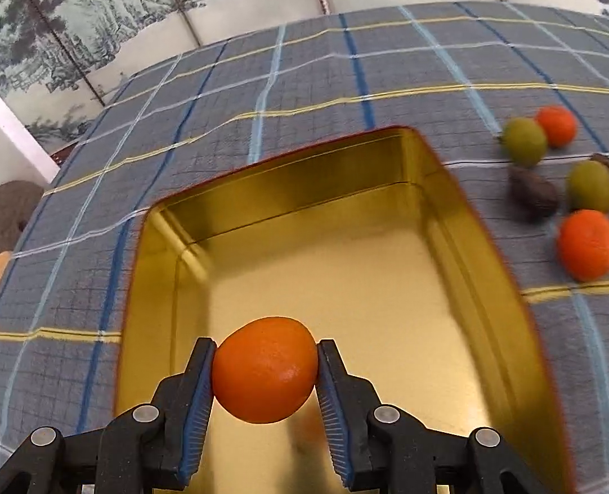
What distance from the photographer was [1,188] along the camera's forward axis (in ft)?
3.515

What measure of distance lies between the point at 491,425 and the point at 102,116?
0.645m

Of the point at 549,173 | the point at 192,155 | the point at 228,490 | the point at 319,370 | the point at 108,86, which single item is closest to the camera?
the point at 319,370

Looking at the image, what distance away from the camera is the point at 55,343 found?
8.50 inches

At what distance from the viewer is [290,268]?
21.0cm

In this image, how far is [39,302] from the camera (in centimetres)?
25.5

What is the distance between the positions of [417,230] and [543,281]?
8.5 cm

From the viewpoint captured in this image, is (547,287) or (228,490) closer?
(228,490)

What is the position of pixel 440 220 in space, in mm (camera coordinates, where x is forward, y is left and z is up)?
(190, -79, 16)

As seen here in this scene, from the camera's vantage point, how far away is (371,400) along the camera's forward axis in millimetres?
84

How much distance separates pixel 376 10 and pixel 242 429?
1.976 feet

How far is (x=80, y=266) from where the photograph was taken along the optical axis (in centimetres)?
26.2

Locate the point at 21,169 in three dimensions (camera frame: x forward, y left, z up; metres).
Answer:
(1.241, 1.365, 0.402)

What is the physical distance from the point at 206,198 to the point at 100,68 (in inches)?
49.47

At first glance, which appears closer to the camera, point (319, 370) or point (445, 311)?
point (319, 370)

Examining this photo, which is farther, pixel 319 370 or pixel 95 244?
pixel 95 244

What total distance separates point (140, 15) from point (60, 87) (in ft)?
1.640

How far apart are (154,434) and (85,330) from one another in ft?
0.664

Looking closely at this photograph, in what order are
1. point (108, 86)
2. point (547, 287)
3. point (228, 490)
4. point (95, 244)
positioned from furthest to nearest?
point (108, 86) > point (95, 244) > point (547, 287) > point (228, 490)

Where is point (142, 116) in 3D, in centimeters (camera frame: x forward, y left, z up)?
(42.8, 22.6, 19.0)

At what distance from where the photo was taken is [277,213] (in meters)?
0.231

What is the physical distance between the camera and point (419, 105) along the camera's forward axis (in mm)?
280

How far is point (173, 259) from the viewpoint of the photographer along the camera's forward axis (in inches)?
8.58
